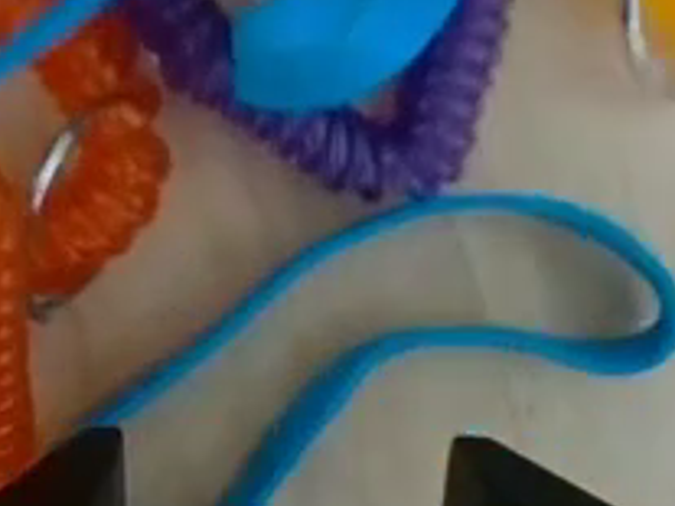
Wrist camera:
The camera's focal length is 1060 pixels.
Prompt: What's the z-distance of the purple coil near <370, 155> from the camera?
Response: The depth is 12.4 cm.

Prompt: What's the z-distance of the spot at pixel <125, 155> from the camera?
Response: The depth is 11.8 cm.

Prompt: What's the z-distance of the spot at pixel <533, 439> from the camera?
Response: The depth is 14.0 cm.

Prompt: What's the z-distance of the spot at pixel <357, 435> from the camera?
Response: The depth is 13.5 cm.

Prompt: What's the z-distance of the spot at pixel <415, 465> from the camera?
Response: The depth is 13.7 cm.

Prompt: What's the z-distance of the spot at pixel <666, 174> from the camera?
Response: The depth is 14.2 cm.

